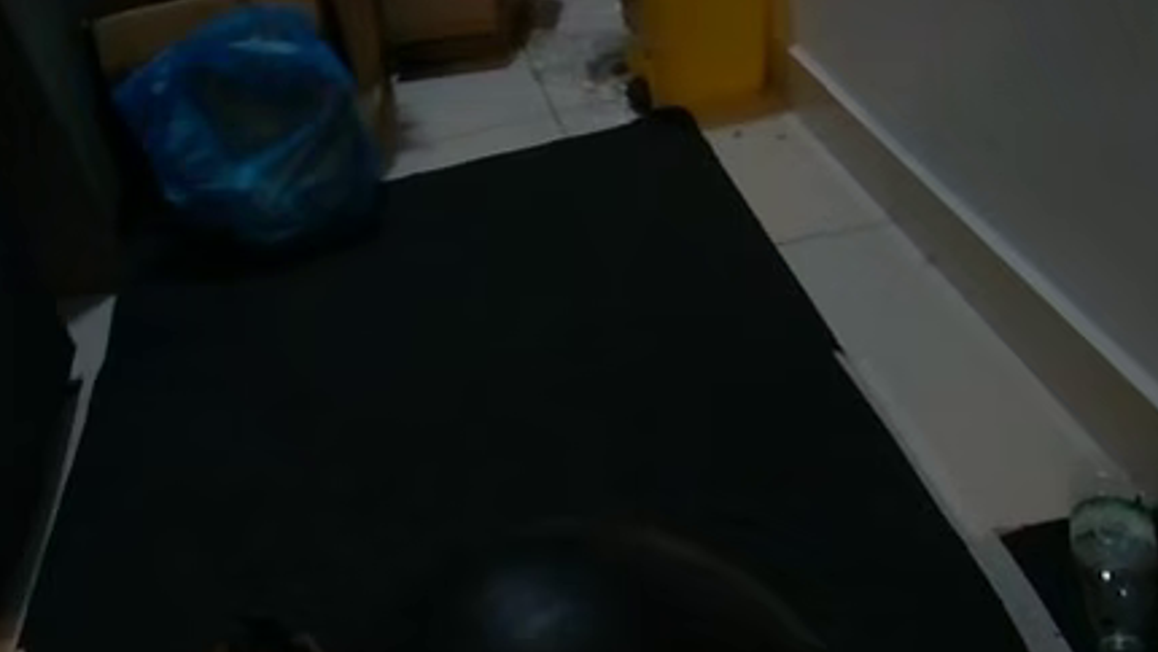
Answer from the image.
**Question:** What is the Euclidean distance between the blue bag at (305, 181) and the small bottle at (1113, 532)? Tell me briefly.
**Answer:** About 107.0 cm apart.

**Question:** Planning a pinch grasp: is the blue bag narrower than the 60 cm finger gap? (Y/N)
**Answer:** Y

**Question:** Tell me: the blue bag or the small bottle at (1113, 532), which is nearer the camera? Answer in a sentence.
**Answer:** It looks like the small bottle is nearer.

